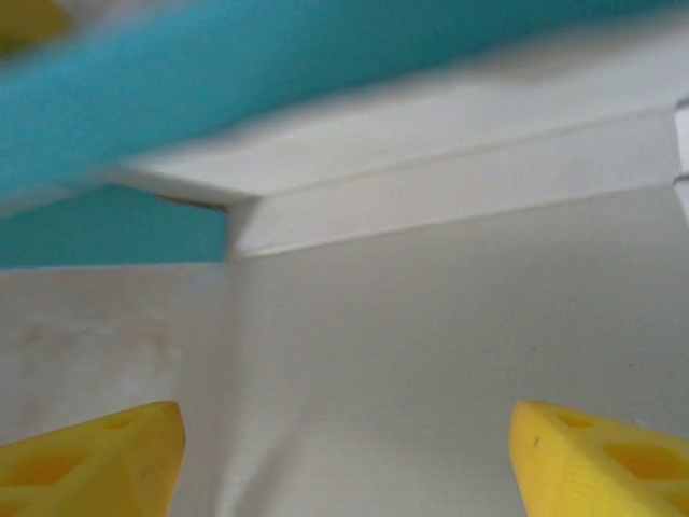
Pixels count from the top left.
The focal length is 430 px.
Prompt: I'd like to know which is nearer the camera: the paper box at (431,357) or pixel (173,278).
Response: the paper box at (431,357)

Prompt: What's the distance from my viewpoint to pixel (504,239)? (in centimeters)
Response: 17.0cm

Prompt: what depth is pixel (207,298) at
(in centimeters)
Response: 21.1cm

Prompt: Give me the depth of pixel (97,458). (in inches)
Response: 2.6in

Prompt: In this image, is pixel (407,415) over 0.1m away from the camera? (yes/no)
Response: yes

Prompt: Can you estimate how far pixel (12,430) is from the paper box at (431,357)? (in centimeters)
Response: 22.8cm

